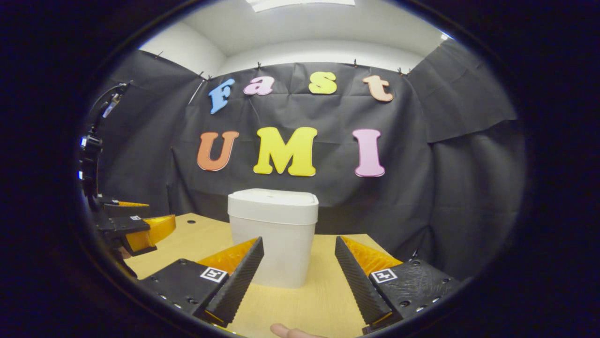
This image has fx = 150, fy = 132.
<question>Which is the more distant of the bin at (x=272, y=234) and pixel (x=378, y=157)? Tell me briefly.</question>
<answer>Looks like pixel (x=378, y=157).</answer>
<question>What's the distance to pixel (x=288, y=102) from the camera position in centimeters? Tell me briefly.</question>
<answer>Around 83.7 centimeters.</answer>
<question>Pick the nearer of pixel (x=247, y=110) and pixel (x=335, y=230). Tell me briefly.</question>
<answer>The nearer one is pixel (x=335, y=230).</answer>
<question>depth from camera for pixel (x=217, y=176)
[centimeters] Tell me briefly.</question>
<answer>Estimated at 81.2 centimeters.</answer>
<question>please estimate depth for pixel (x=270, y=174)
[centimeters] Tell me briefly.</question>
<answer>I'd say 80.7 centimeters.</answer>
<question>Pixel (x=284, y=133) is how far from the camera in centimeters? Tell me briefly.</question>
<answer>Roughly 81.3 centimeters.</answer>
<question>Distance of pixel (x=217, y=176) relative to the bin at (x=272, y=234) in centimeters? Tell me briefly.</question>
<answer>approx 71.3 centimeters</answer>
